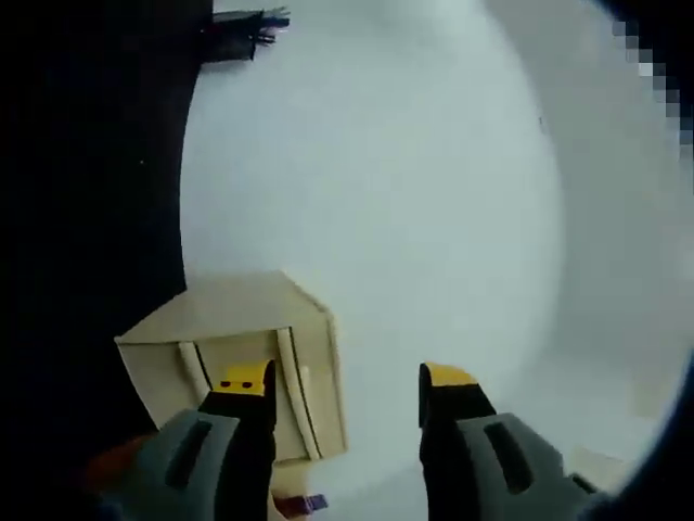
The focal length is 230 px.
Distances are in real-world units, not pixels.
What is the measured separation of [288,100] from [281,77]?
5.4cm

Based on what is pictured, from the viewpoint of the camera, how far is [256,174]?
28.9 centimetres

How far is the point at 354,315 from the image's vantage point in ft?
1.233

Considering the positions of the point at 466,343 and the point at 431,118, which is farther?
the point at 466,343

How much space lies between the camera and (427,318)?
452 millimetres

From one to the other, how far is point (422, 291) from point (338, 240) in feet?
0.667

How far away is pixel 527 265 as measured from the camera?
663 millimetres

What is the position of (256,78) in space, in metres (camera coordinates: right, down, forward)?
(-0.154, -0.298, 0.261)

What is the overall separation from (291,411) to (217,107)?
390 mm

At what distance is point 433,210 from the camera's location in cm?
43.3

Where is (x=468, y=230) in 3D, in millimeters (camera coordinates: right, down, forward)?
(280, -73, 489)

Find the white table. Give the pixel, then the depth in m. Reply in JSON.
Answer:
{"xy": [378, 185], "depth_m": 0.374}

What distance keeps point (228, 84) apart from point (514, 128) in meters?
0.908

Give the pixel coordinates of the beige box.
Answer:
(233, 315)

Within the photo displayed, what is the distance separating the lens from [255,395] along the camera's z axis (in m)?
0.075

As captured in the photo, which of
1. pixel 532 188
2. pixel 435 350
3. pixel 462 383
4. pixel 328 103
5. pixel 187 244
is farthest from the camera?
pixel 532 188

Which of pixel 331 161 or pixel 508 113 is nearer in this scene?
pixel 331 161

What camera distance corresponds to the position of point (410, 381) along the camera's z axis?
17.93 inches

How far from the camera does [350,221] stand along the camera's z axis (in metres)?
0.358
